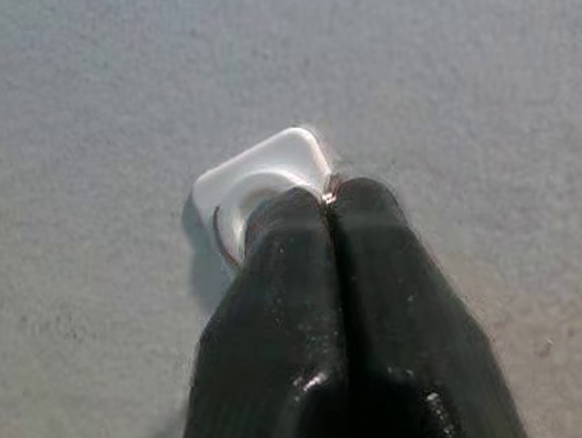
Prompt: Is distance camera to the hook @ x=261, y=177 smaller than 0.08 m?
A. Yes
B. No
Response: B

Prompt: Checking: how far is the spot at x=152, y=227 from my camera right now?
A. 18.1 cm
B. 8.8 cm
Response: A

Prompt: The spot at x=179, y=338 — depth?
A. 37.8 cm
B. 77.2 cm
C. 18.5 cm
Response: C

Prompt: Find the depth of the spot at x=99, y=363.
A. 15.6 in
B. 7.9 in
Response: B

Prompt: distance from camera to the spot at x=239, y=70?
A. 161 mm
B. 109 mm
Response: A

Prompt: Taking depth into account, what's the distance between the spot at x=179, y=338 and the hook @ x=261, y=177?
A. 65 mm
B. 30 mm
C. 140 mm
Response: A

